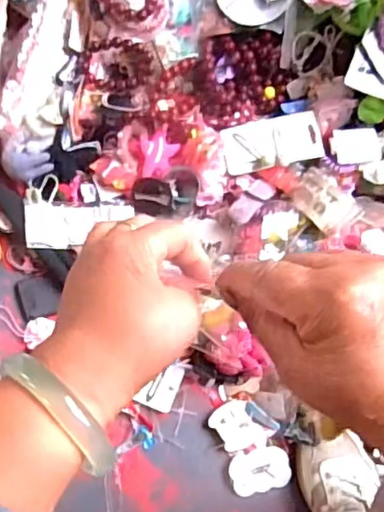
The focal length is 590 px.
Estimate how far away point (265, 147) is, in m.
0.777
